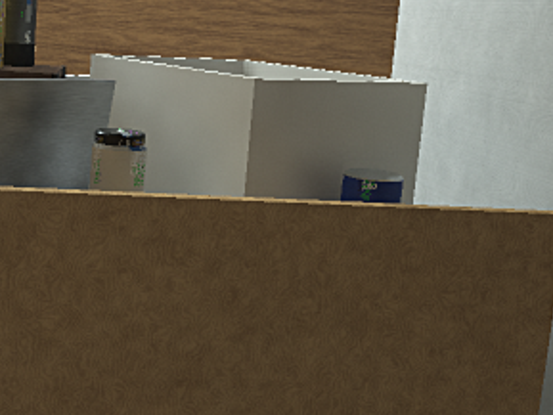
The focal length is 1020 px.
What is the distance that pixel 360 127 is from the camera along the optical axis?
1375mm

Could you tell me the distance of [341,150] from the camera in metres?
1.362

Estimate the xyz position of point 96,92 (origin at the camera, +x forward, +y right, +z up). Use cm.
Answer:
(131.1, -23.4, 15.0)

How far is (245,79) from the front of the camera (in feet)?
4.129

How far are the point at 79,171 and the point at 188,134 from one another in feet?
0.502

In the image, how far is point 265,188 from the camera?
129.1 cm

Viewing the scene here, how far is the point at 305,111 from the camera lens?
4.292 feet

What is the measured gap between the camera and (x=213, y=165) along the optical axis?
4.322ft

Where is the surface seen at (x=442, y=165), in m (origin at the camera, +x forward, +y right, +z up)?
(1.819, 0.279, 0.073)

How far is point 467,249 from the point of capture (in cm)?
117.5

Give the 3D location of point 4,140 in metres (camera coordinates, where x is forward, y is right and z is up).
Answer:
(1.227, -0.335, 0.083)

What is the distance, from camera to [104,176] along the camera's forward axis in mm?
1219

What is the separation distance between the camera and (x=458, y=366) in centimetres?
120.2
